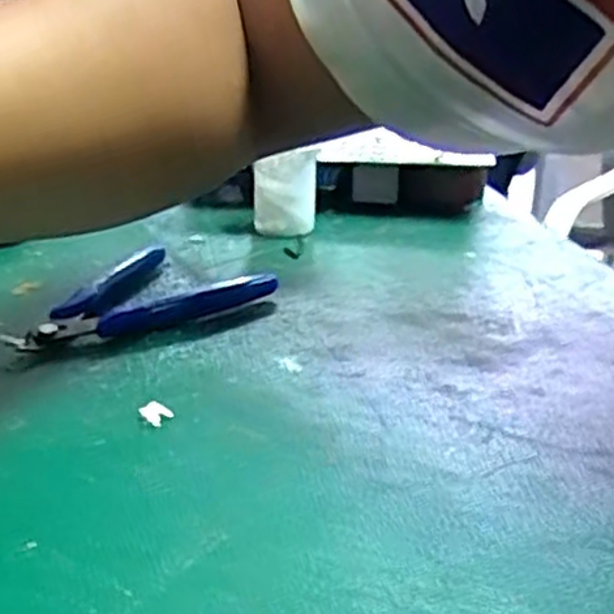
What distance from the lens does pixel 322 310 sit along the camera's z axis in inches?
15.47

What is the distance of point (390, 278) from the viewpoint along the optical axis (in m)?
0.436

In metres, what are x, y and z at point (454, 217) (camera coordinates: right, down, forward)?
(0.090, -0.056, 0.539)

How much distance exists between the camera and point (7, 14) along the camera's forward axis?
0.857ft

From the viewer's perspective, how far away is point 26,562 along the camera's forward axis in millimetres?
224

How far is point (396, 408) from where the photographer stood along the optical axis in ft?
1.014

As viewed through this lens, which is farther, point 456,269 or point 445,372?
point 456,269

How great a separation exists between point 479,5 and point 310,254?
19.9cm

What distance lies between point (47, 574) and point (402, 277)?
0.855 ft

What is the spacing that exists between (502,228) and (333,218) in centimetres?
9.9

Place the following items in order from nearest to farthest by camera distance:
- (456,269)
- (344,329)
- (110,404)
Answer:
(110,404) < (344,329) < (456,269)

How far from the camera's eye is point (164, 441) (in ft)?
0.936

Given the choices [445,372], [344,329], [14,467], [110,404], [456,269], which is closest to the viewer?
[14,467]

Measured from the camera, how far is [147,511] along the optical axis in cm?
25.0

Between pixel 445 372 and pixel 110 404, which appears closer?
pixel 110 404

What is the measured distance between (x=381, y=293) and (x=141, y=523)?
20.1 cm

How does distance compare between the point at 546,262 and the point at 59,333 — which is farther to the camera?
the point at 546,262

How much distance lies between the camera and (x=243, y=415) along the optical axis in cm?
30.3

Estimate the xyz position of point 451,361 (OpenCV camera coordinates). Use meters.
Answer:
(0.057, 0.022, 0.348)

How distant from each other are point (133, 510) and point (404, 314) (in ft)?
0.589

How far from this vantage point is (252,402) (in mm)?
311

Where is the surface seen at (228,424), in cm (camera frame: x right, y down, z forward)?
(-2.7, 4.1, 29.6)

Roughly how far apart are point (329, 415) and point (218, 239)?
0.204 metres
